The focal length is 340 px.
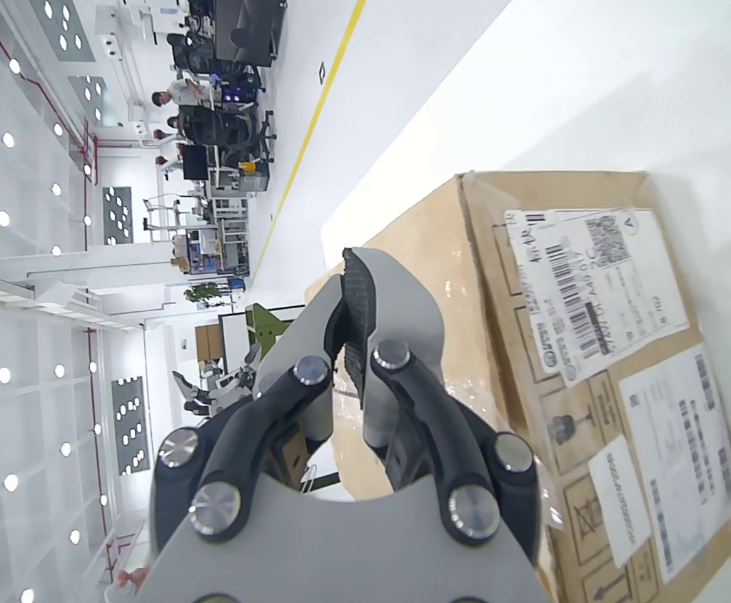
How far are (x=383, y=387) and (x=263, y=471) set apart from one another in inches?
1.28

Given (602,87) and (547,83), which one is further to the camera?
(547,83)

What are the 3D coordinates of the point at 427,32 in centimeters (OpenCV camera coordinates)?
(24.9, -109.7, 126.8)

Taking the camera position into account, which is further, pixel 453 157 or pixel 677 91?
pixel 453 157

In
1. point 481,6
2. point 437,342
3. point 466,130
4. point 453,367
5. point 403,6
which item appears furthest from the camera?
point 403,6

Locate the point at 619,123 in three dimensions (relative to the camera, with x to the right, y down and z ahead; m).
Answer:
(0.178, -0.123, 0.221)

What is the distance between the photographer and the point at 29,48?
13.635 feet

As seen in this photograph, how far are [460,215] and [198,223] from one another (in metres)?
6.380

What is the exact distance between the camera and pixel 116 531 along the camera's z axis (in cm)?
570.5

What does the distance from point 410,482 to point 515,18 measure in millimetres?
373

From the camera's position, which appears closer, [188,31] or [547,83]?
[547,83]

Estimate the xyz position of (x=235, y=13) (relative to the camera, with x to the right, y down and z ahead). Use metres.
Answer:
(-1.197, -2.629, 2.758)

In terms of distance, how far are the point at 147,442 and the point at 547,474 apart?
7489mm

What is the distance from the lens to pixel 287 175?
347.0 cm

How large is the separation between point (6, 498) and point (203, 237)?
4.452 metres

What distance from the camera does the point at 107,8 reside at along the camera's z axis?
12.252ft

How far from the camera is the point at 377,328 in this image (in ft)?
0.309

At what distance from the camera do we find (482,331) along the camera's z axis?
15.6 cm

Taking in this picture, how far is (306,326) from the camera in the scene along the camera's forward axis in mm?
103

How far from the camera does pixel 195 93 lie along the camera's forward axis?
3907 millimetres

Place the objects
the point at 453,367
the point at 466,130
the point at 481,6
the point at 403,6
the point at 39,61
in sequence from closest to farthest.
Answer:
the point at 453,367 < the point at 466,130 < the point at 481,6 < the point at 403,6 < the point at 39,61

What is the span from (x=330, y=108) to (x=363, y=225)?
204.7 cm

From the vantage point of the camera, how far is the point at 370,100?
1.742 meters
